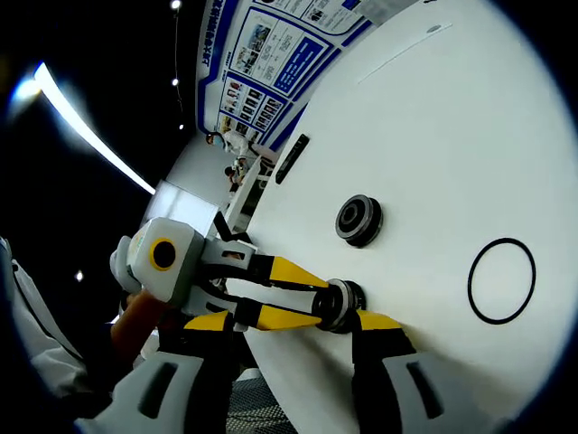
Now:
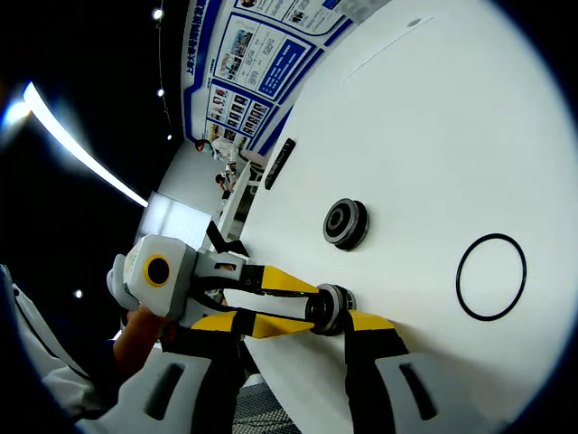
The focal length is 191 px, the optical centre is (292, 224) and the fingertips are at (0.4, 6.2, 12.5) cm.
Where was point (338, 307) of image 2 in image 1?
[347, 304]
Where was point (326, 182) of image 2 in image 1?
[339, 178]
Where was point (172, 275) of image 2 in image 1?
[177, 259]
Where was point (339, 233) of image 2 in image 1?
[352, 229]
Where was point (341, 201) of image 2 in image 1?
[356, 197]
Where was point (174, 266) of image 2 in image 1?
[181, 250]
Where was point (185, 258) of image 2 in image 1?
[193, 243]
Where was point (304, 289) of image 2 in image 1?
[314, 283]
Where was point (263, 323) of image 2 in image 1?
[268, 315]
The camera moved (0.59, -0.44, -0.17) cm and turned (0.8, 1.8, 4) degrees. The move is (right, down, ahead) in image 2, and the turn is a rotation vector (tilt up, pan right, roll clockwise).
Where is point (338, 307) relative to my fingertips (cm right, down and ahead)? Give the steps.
Same point in image 1: (347, 304)
Lens distortion: small
Corrected for the turn = (347, 304) rotated by (-0.8, -1.8, -4) degrees = (346, 303)
Shift in x = 346 − 338 = 8 px, too small to triangulate
Depth ≈ 12.2 cm
Right of the camera ≈ 3.2 cm
Down from the camera ≈ 5.8 cm
Offset = (right, down, depth) − fingertips = (3.2, 5.8, 12.2) − (0.4, 6.2, 12.5) = (2.8, -0.4, -0.3) cm
If I closed now, would that point be between the fingertips? maybe
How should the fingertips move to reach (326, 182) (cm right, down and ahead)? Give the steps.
Same point in image 1: (339, 178)
Lens distortion: small
Corrected for the turn = (339, 178) rotated by (-0.8, -1.8, -4) degrees = (329, 178)
Shift in y = 178 − 182 = -4 px, too small to triangulate
Depth ≈ 24.6 cm
Right of the camera ≈ 4.5 cm
Down from the camera ≈ -5.5 cm
Offset = (right, down, depth) − fingertips = (4.5, -5.5, 24.6) − (0.4, 6.2, 12.5) = (4.1, -11.7, 12.1) cm
If I closed now, would that point be between the fingertips? no
